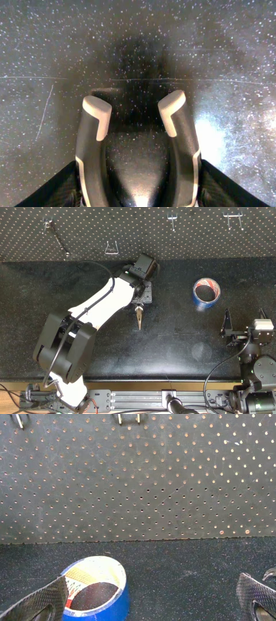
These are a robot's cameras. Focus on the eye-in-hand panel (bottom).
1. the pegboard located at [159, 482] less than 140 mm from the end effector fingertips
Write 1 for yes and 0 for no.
0
